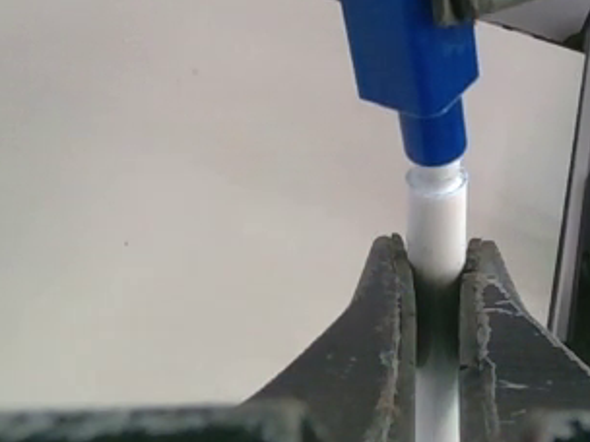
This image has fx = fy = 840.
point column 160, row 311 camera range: 0.543 meters
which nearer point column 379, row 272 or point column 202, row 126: Point column 379, row 272
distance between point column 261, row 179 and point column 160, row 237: 0.083 meters
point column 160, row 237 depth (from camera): 0.576 meters
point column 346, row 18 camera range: 0.101 meters
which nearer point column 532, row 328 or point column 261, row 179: Point column 532, row 328
